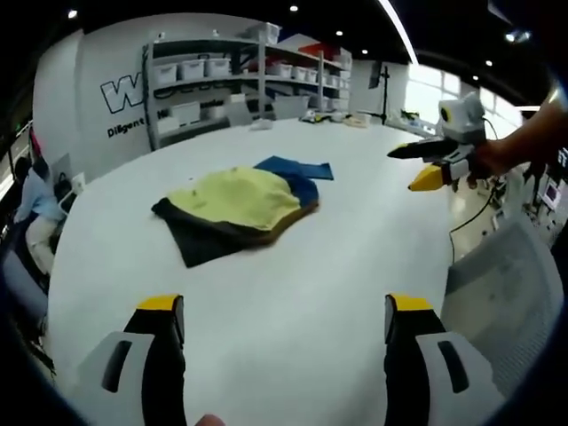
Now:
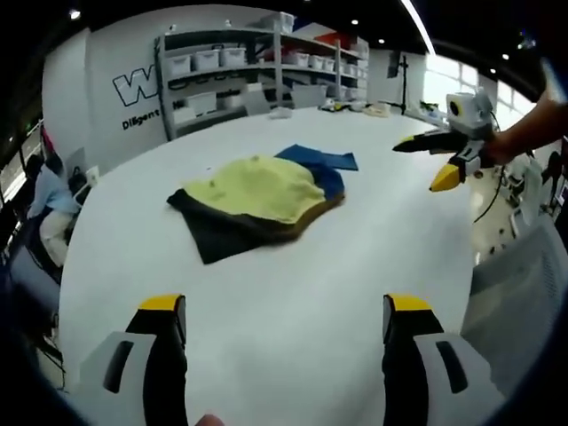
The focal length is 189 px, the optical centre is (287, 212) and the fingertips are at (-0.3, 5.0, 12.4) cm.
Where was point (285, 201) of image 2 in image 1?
[262, 209]
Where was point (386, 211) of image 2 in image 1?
[360, 217]
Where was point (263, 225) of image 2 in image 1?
[243, 232]
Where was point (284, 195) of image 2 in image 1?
[261, 204]
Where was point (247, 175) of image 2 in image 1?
[227, 185]
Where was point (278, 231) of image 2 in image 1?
[255, 237]
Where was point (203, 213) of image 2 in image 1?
[185, 221]
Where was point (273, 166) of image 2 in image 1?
[251, 176]
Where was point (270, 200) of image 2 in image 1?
[248, 208]
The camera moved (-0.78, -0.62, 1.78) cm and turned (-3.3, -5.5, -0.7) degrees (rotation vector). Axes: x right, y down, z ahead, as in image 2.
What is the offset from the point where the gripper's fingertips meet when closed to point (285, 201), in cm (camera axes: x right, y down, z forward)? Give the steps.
Same point in image 1: (262, 209)
Lens distortion: small
Corrected for the turn = (262, 209) rotated by (3.3, 5.5, 0.7) degrees = (280, 198)
Parallax in x = 280 − 285 = -5 px, too small to triangulate
Depth by eye ≈ 29.5 cm
Right of the camera ≈ -0.4 cm
Down from the camera ≈ -1.9 cm
Offset = (right, down, depth) − fingertips = (-0.4, -1.9, 29.5) − (-0.3, 5.0, 12.4) = (-0.1, -6.9, 17.1) cm
If I closed now, would that point be between the fingertips? no
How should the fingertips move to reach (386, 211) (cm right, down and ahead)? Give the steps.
Same point in image 1: (360, 217)
Lens distortion: small
Corrected for the turn = (360, 217) rotated by (3.3, 5.5, 0.7) degrees = (382, 207)
Parallax in x = 382 − 386 = -4 px, too small to triangulate
Depth by eye ≈ 29.4 cm
Right of the camera ≈ 17.0 cm
Down from the camera ≈ -0.2 cm
Offset = (right, down, depth) − fingertips = (17.0, -0.2, 29.4) − (-0.3, 5.0, 12.4) = (17.3, -5.2, 17.0) cm
If I closed now, would that point be between the fingertips? no
